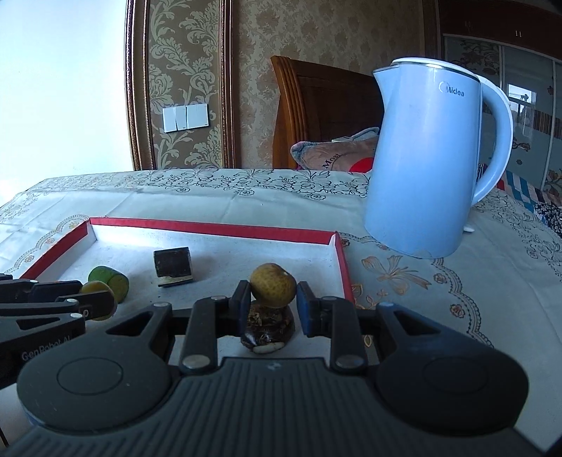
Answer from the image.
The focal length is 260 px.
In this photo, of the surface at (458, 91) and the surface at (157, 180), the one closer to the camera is the surface at (458, 91).
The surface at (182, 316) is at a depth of 9cm.
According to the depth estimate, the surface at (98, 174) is 59cm from the camera.
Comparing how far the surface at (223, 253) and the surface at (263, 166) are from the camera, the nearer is the surface at (223, 253).
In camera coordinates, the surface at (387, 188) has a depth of 29cm.
